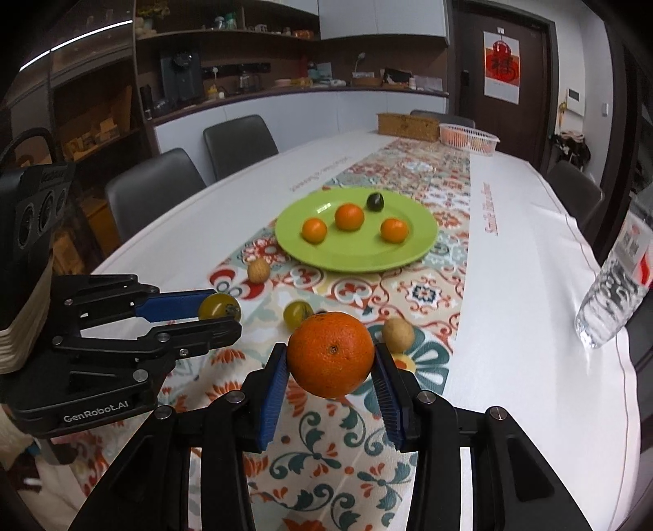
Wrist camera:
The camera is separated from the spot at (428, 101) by 1417 mm.
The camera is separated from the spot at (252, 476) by 129 mm.
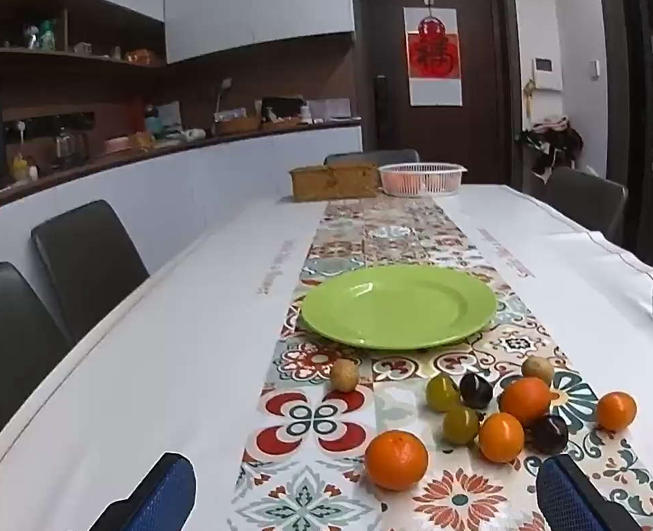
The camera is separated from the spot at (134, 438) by 305 mm.
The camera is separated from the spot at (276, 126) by 2162 mm.
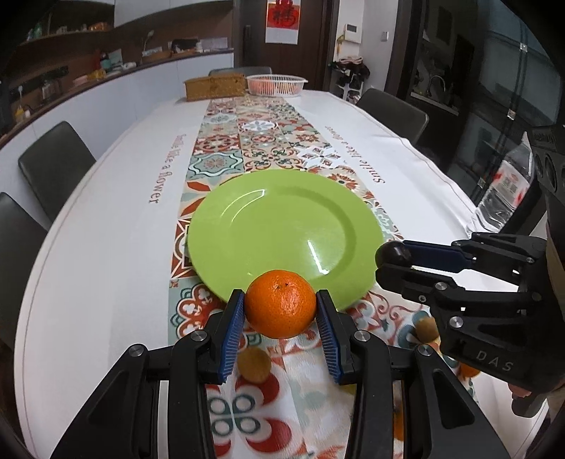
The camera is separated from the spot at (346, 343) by 76 mm.
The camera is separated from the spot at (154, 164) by 358 mm.
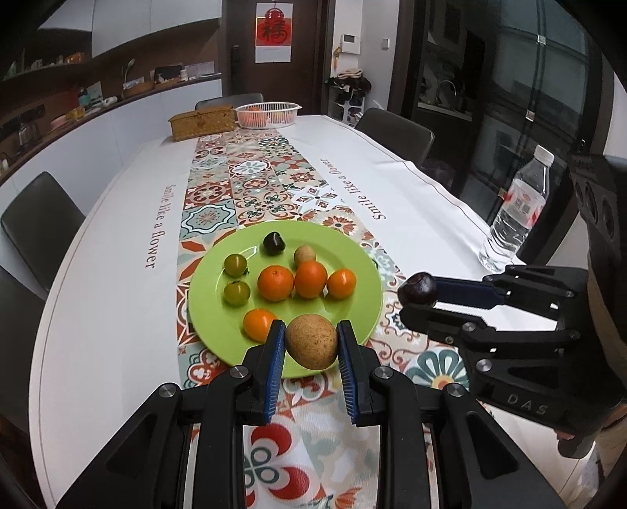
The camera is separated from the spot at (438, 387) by 199 mm.
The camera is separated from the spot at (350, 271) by 263 mm.
